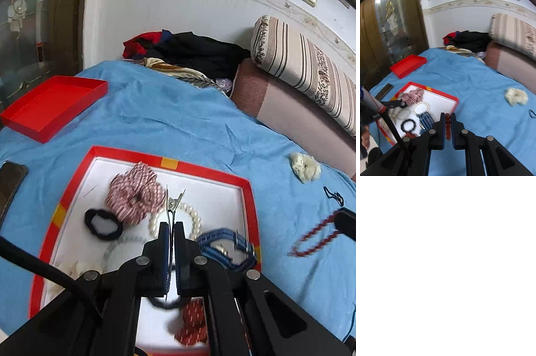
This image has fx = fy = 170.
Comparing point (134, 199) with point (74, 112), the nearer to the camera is point (134, 199).
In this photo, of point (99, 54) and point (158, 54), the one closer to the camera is point (158, 54).
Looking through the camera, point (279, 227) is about ten inches away.
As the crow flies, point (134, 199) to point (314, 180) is twenty inches.
